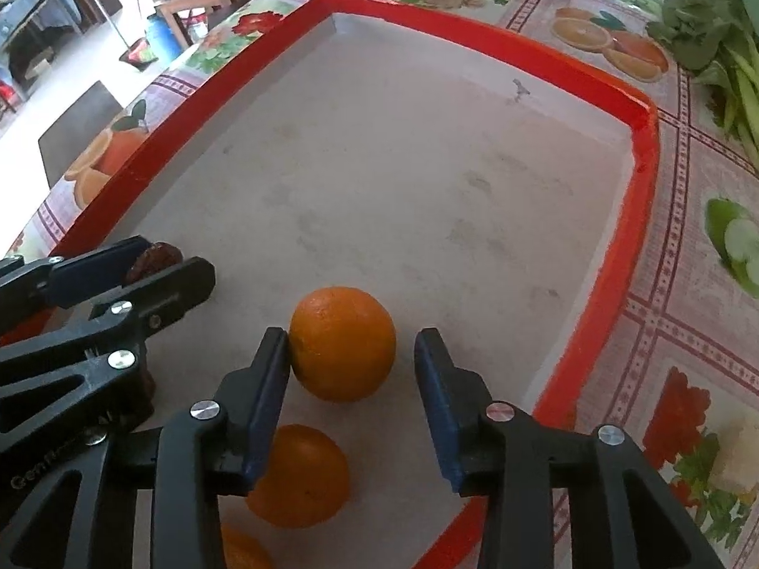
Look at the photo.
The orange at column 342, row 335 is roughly 3.1 centimetres across.
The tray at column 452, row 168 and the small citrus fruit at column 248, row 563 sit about 16.6 centimetres from each other.
